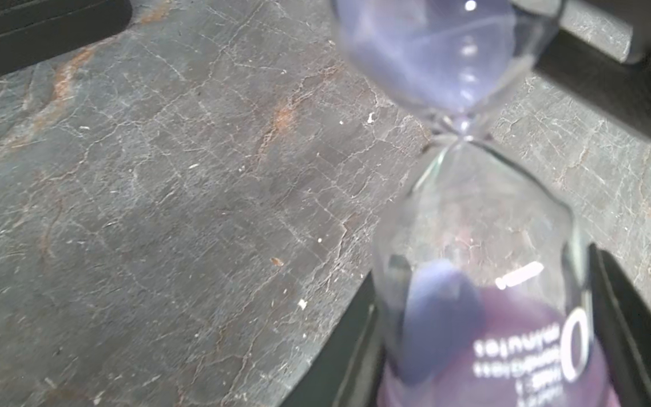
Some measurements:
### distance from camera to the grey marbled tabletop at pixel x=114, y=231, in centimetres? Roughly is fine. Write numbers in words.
twenty-two centimetres

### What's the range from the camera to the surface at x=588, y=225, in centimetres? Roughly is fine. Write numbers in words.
twenty-three centimetres

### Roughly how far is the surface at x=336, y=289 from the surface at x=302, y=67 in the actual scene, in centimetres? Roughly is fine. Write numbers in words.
fourteen centimetres

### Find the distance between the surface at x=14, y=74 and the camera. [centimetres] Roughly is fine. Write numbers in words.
twenty-three centimetres

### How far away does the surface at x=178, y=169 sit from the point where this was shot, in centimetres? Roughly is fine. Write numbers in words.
twenty-four centimetres

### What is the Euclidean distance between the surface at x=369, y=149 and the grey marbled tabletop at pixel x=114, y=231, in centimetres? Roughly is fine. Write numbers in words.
fourteen centimetres

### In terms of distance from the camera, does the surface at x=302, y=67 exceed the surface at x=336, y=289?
yes

